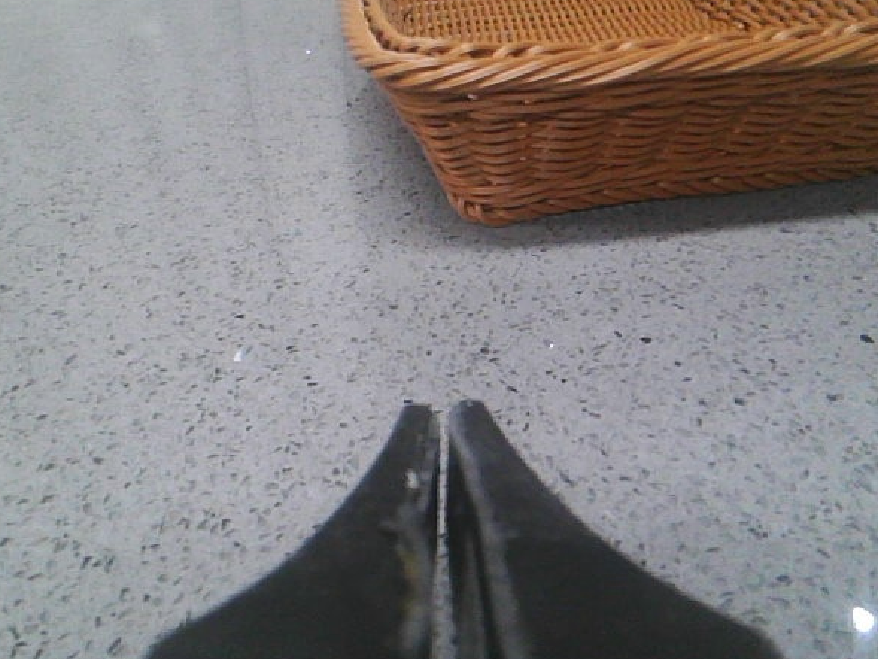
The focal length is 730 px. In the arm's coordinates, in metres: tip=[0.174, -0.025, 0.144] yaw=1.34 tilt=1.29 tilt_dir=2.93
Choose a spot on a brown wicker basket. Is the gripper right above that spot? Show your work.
Brown wicker basket: pixel (631, 120)
Where the gripper would land: (434, 626)
Error right in the image: about 0.057 m
Error up in the image: about 0.132 m
Image right, in the arm's axes = (cos(yaw), sin(yaw)) = (cos(1.34), sin(1.34)) = (0.229, 0.973)
Image up, in the arm's axes = (-sin(yaw), cos(yaw)) = (-0.973, 0.229)
Move = error right * image right + error up * image up = 0.057 * (0.229, 0.973) + 0.132 * (-0.973, 0.229) = (-0.115, 0.086) m
New position = tip + move = (0.174, -0.025) + (-0.115, 0.086) = (0.059, 0.061) m
Length of the move = sqrt((-0.115)^2 + 0.086^2) = 0.144 m
Lined up (within 0.02 m)? 0.144 >= 0.02, so no
